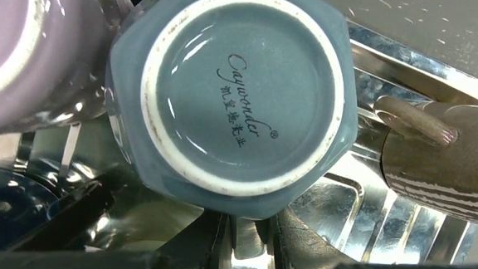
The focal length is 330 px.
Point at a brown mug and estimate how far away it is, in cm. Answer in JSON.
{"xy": [446, 150], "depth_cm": 16.0}
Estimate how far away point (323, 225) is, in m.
0.210
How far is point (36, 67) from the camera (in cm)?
8.9
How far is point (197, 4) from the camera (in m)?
0.070
